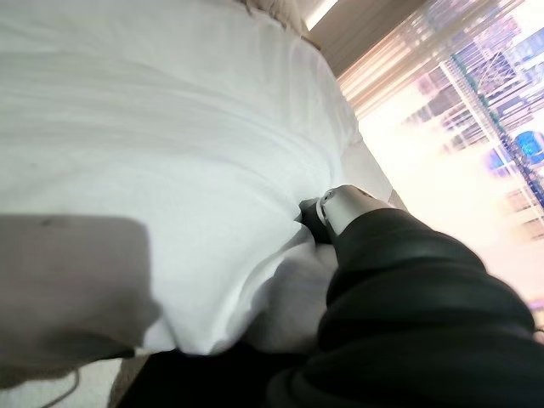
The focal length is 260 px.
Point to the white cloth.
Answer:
(170,153)

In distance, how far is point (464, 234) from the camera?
2.858m
